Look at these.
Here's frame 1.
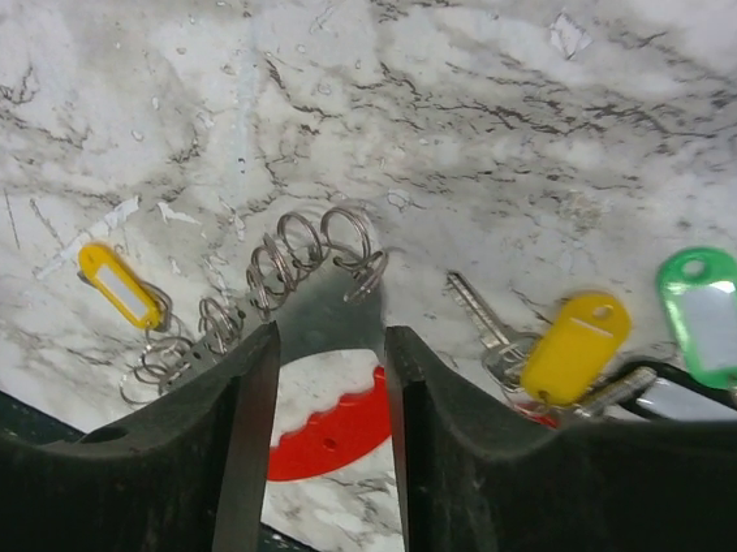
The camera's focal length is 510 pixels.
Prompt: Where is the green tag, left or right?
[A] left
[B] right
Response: [B] right

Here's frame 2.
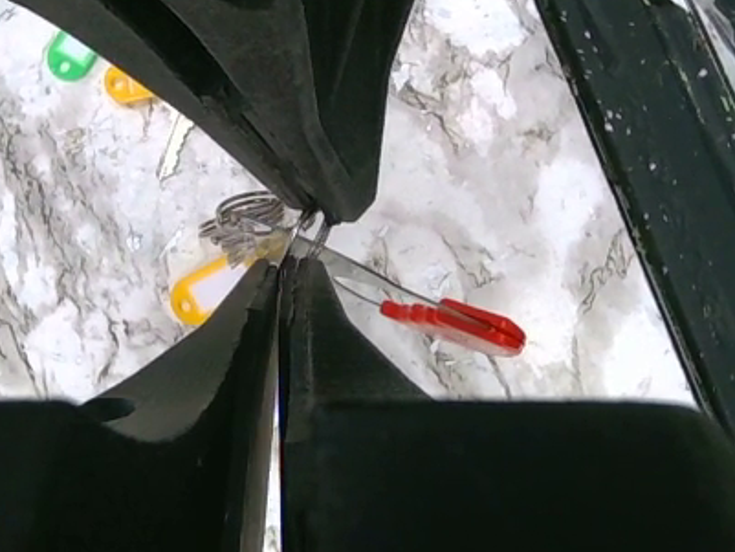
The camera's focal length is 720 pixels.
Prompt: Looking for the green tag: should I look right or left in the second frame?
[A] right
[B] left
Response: [B] left

